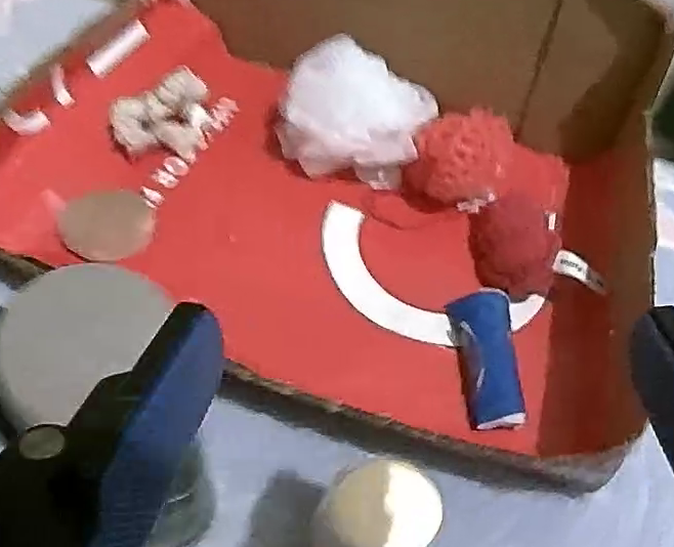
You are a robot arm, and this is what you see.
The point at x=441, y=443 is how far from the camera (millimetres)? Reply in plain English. About 260 millimeters from the camera.
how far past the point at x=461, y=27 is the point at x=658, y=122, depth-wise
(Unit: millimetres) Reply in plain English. The point at x=658, y=122 is 954 millimeters farther back.
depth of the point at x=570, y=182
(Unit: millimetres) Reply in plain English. The depth is 420 millimeters.
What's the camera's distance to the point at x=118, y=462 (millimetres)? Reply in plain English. The point at x=118, y=462 sits about 80 millimeters away.
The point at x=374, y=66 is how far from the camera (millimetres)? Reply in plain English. Looks like 363 millimeters.
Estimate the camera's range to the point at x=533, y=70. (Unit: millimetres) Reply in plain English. 396 millimeters or so.
